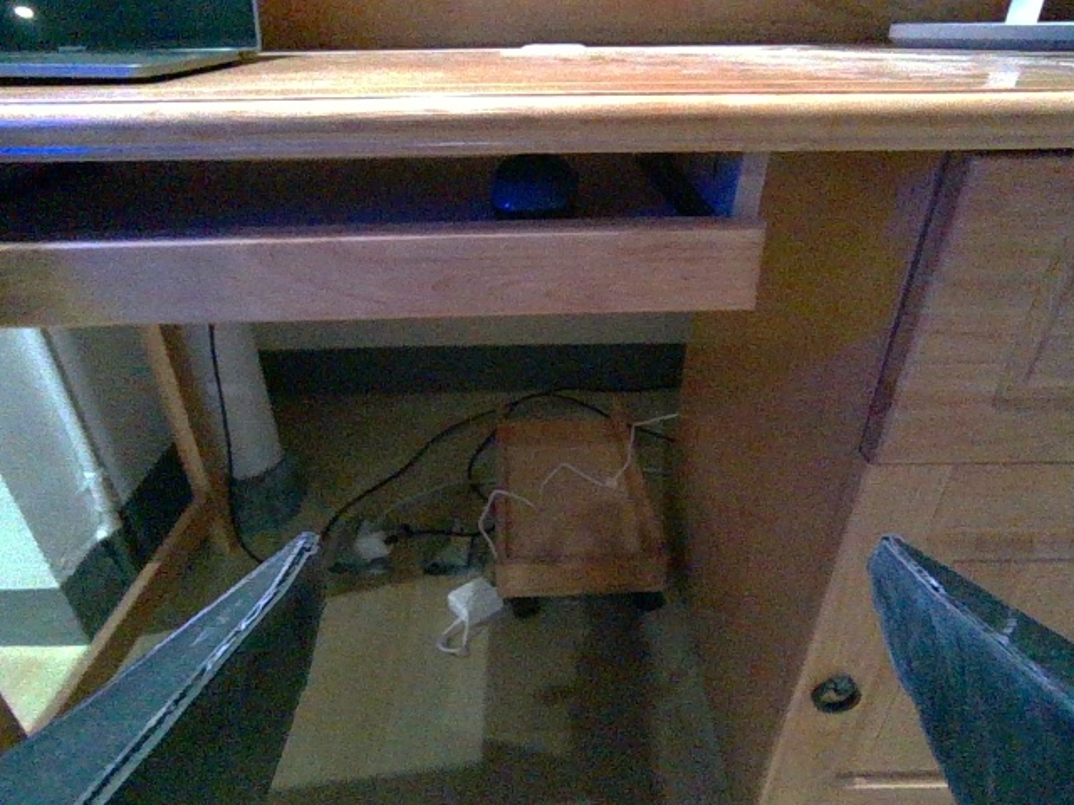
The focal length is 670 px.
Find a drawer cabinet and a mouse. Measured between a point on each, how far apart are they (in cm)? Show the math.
Drawer cabinet: at (957, 421), depth ≈ 41.6 cm
Mouse: at (534, 186), depth ≈ 35.2 cm
Offset in the image plane ≈ 29.3 cm
Depth offset = 41.6 - 35.2 = 6.4 cm
Distance = √(offset in the image plane² + depth offset²) = √(29.3² + 6.4²) = 30.0 cm
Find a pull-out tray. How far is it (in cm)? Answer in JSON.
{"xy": [388, 270], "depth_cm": 34.3}
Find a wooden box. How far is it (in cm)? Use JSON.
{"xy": [574, 505], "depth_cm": 109.8}
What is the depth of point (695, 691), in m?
0.887
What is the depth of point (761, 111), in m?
0.303
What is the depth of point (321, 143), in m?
0.327
